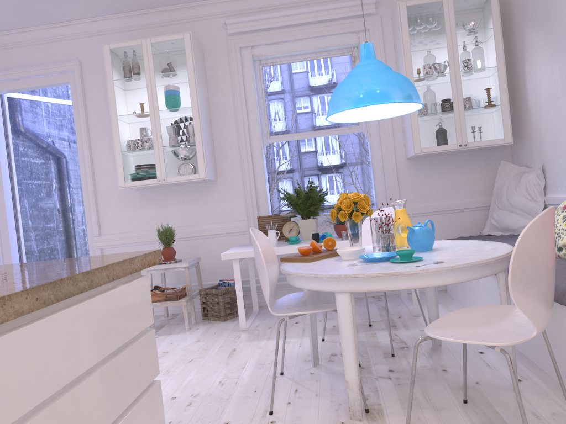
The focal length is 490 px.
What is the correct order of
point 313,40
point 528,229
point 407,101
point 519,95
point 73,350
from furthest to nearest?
point 313,40, point 519,95, point 407,101, point 528,229, point 73,350

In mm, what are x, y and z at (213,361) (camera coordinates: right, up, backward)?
(-441, -947, -3092)

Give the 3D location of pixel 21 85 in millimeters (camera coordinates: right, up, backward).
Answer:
(-2634, 1279, -4944)

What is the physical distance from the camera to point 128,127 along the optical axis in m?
4.39

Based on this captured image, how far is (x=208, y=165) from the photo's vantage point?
4.42 metres

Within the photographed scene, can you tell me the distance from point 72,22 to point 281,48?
2.05 meters

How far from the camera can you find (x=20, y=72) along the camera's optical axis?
486cm

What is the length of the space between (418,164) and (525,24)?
1.41 meters

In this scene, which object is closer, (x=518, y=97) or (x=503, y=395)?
(x=503, y=395)

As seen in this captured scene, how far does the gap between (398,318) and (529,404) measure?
163cm

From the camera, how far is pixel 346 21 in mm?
4561

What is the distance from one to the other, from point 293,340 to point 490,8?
3140 mm

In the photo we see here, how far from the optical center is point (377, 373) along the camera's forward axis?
2.59 m

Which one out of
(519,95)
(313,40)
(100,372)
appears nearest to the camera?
(100,372)

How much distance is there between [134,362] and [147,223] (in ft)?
11.9

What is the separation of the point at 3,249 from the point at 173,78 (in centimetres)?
254

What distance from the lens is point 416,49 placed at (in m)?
4.14

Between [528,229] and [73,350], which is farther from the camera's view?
[528,229]

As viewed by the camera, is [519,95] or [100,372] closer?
[100,372]

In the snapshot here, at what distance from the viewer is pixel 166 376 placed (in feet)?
9.53

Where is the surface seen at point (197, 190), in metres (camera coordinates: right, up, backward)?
(-0.83, 0.21, -4.75)

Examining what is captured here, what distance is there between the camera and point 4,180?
16.5 ft

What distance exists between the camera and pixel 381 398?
2.26m
